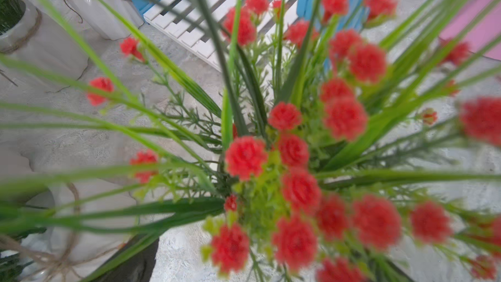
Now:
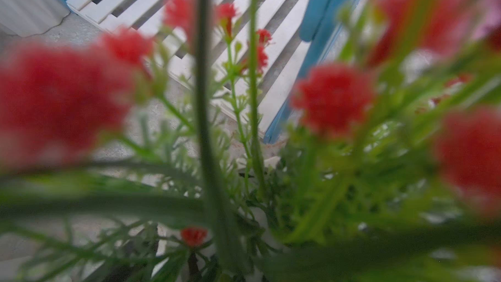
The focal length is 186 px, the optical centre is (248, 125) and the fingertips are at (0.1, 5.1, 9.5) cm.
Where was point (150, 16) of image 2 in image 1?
[200, 22]
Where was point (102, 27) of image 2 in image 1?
[166, 31]
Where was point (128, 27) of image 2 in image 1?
[184, 30]
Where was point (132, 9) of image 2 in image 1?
[187, 18]
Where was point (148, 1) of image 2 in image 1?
[199, 11]
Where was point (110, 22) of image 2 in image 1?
[171, 27]
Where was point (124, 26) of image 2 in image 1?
[181, 30]
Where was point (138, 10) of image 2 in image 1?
[192, 18]
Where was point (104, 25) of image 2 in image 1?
[167, 30]
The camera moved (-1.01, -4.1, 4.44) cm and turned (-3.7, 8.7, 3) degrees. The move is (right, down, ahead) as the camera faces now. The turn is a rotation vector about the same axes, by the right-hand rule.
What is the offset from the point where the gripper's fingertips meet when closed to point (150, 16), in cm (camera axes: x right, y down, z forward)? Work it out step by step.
Same point in image 1: (200, 22)
Lens distortion: small, but non-square pixels can throw off triangulation
Depth by eye ≈ 22.9 cm
Right of the camera ≈ -12.1 cm
Down from the camera ≈ -12.6 cm
From the fingertips = (right, down, depth) − fingertips = (-12.1, -12.6, 22.9) − (0.1, 5.1, 9.5) = (-12.2, -17.7, 13.4) cm
Would the fingertips close on that exact spot? no
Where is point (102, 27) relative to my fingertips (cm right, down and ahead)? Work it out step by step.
Same point in image 1: (166, 31)
Lens distortion: small
Without the rotation = (166, 31) rotated by (3.7, -8.7, -3) degrees = (120, 12)
Disparity in x = 120 − 102 = 18 px
Pixels from centre = 120 − 248 = -128 px
Depth = (focal length × move right − pixels from centre × move ahead) / disparity = (186 × (-1.01) − (-128) × 4.44) / 18 = (-187.86 − (-568.32)) / 18 = 380.46 / 18 = 21.1 cm
Right of the camera ≈ -16.6 cm
Down from the camera ≈ -10.5 cm
From the fingertips = (right, down, depth) − fingertips = (-16.6, -10.5, 21.1) − (0.1, 5.1, 9.5) = (-16.7, -15.6, 11.6) cm
Would the fingertips close on that exact spot? no
